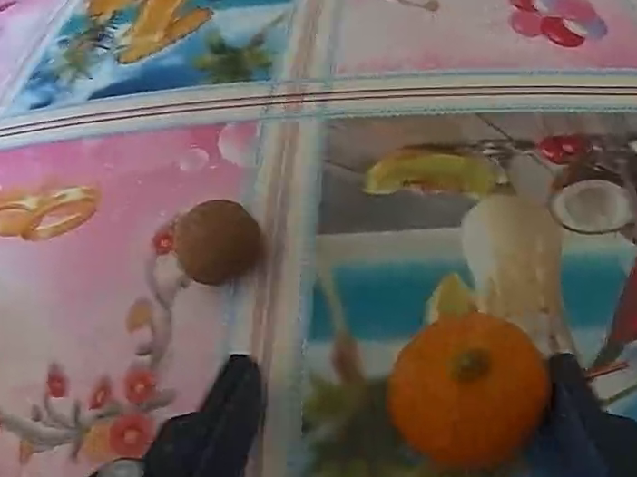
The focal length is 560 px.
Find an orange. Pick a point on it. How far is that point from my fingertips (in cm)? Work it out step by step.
Where the fingertips would meet: pixel (395, 371), depth: about 13.1 cm
Orange: pixel (465, 388), depth: about 9.8 cm
Forward = object depth - fingertip depth = 9.8 - 13.1 = -3.3 cm
Right of the fingertips: about 1.3 cm
Down from the fingertips: about -0.5 cm
Distance = sqrt(forward^2 + right^2 + down^2) = sqrt((-3.3)^2 + 1.3^2 + (-0.5)^2) = 3.6 cm
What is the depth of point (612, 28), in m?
0.204
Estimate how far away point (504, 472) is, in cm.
11.3
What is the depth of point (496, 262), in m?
0.144
